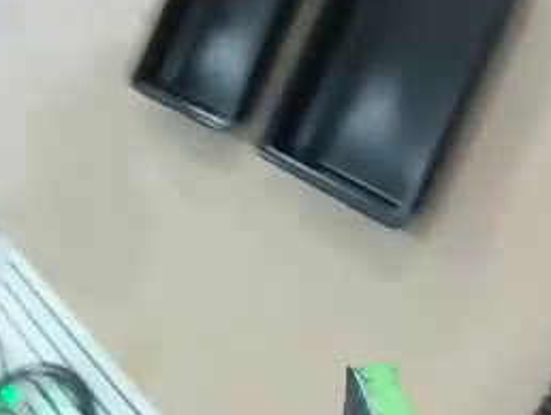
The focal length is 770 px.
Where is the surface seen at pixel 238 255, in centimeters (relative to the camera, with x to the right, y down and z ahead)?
(-2.7, 3.5, 56.5)

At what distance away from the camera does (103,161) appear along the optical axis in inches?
27.46

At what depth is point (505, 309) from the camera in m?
0.42

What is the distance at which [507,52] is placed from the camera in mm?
459

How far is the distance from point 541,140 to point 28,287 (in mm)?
740

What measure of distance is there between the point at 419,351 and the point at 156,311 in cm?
23.7

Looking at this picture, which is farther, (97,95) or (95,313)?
(97,95)

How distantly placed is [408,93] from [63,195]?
0.38 metres

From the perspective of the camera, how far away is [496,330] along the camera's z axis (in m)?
0.42

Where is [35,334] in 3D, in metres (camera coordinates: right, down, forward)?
(-0.304, 0.164, 0.945)

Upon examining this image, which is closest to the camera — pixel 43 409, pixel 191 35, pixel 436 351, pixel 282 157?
pixel 436 351

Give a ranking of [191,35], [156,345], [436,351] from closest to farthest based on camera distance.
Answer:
1. [436,351]
2. [156,345]
3. [191,35]

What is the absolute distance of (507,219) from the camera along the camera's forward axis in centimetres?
43.8

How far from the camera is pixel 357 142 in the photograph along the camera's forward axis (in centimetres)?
51.7

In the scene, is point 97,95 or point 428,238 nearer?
point 428,238

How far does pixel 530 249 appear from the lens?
0.42 metres

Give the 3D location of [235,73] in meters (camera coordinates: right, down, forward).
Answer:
(-0.030, -0.106, 0.609)

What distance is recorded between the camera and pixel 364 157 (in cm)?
51.0

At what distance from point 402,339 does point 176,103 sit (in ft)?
0.87

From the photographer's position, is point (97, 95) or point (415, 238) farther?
point (97, 95)

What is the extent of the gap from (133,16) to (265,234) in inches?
11.45

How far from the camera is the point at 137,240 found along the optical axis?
2.108ft

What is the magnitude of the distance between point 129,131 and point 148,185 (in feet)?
0.21
